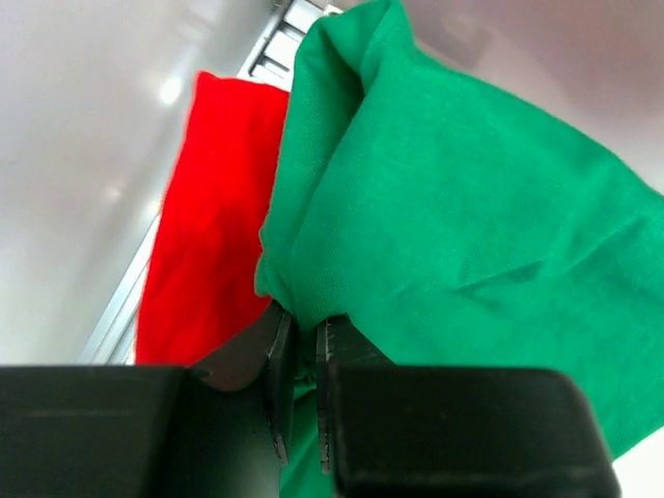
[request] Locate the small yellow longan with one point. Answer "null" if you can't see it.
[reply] null
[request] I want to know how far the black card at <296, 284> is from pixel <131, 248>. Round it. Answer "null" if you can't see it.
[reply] null
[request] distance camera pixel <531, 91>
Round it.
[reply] About 30 centimetres from the camera.
